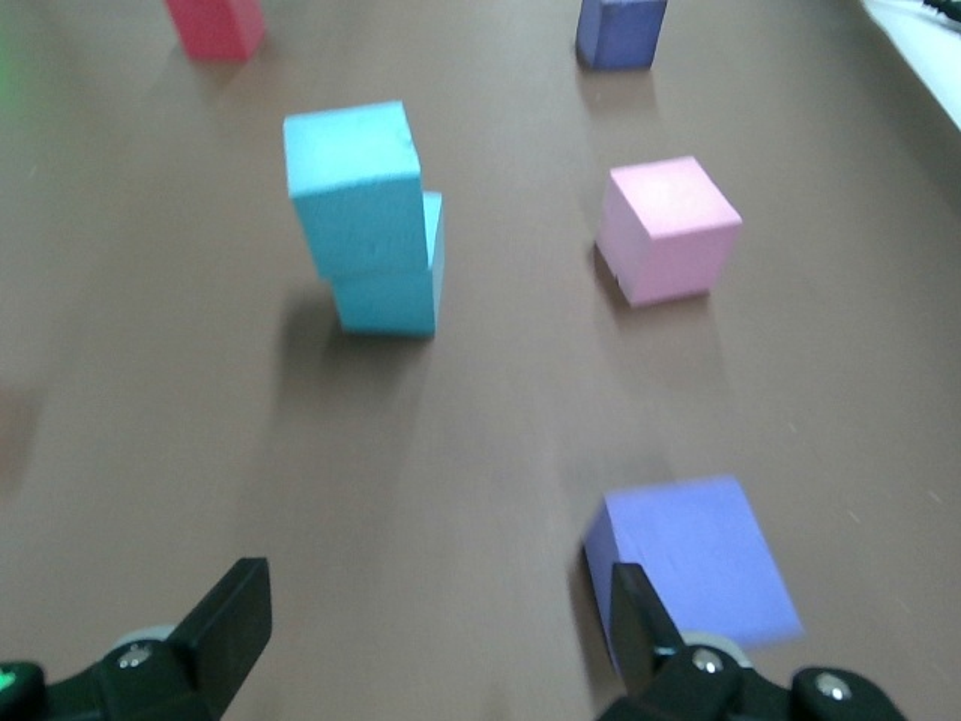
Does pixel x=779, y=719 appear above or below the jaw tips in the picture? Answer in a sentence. In the picture, pixel x=779, y=719 is below the jaw tips.
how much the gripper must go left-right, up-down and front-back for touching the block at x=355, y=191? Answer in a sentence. The move is 4.8 cm left, 12.6 cm up and 12.0 cm forward.
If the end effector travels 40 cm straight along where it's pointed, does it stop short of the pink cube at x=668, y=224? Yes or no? no
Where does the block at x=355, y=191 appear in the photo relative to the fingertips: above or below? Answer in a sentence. In the photo, the block at x=355, y=191 is above the fingertips.
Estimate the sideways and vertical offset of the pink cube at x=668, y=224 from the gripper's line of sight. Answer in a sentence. The move is 12.0 cm right and 11.9 cm up.
